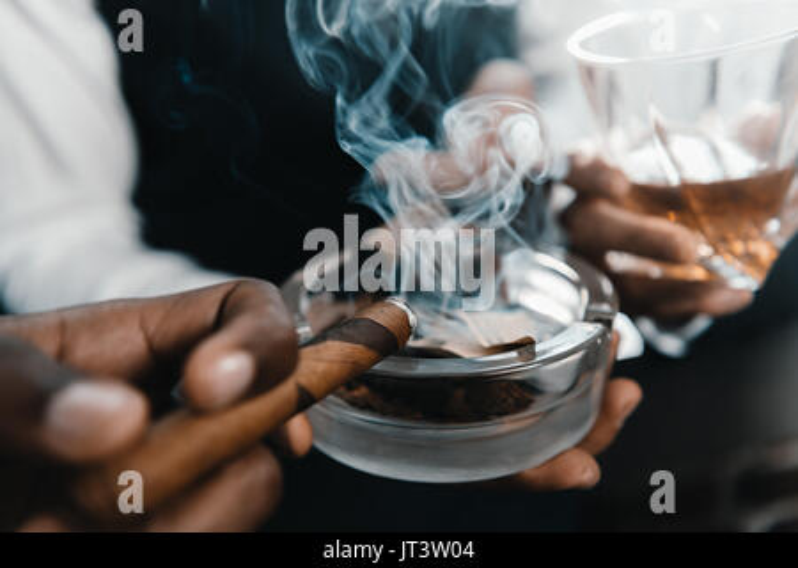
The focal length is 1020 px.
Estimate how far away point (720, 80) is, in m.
0.384
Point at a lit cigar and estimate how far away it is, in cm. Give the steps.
Location: (247, 419)
Opposite edges: (84, 508), (414, 316)
Size in the image = √((414 - 84)² + (508 - 316)²) = 382 px
Real size ≈ 10.4 cm
Distance from the camera = focal length · real size / size in the image = 1020 · 10.4 / 382 = 27.8 cm
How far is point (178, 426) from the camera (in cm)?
26.8
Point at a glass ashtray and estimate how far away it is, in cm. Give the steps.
Location: (481, 391)
Opposite edges: (321, 451), (609, 331)
Size in the image = √((609 - 321)² + (451 - 331)²) = 312 px
Real size ≈ 10.6 cm
Distance from the camera = focal length · real size / size in the image = 1020 · 10.6 / 312 = 34.7 cm
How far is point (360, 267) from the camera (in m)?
0.420
